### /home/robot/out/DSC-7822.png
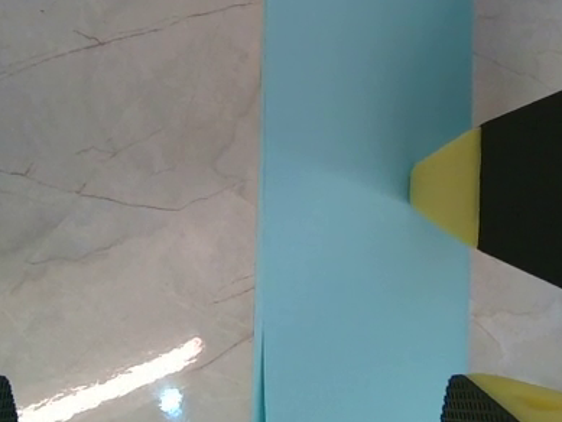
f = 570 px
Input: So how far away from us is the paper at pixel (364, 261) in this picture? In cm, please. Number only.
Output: 21.3
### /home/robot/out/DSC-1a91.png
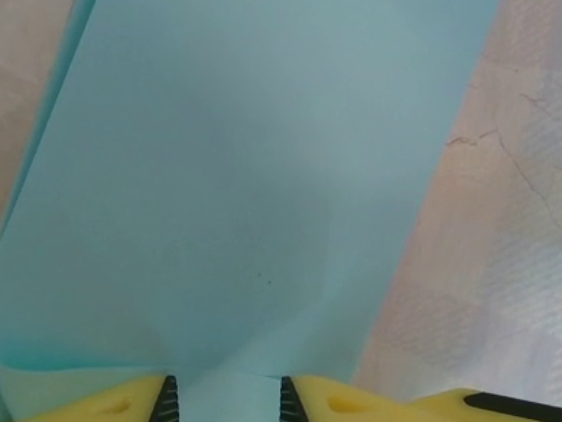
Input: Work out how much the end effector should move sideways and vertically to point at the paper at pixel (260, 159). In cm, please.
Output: right: 0.6, then up: 3.5
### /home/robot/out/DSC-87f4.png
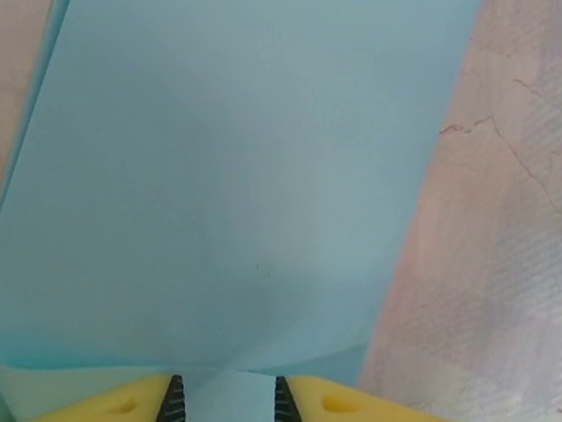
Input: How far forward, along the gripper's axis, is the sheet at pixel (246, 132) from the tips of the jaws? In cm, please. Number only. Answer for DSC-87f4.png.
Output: 2.0
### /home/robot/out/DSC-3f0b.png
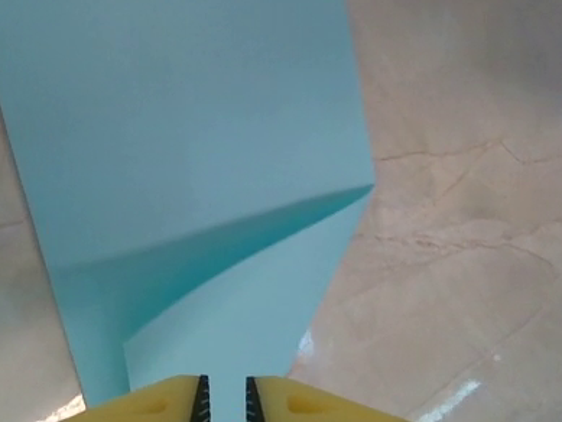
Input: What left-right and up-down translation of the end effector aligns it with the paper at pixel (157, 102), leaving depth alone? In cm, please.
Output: left: 1.7, then up: 2.9
